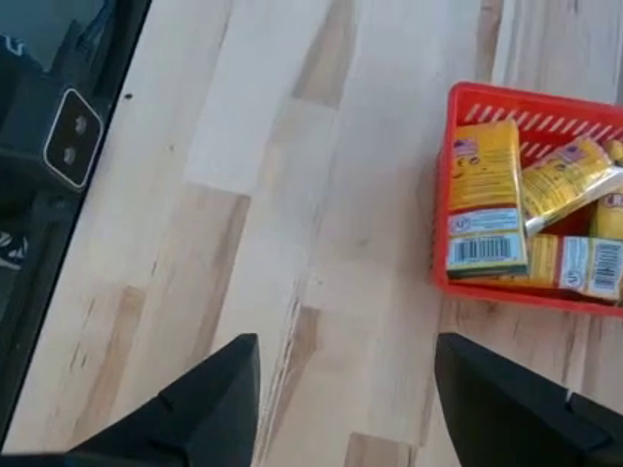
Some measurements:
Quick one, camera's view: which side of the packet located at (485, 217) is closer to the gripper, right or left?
left
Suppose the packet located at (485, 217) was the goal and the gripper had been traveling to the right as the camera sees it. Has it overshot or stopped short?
stopped short
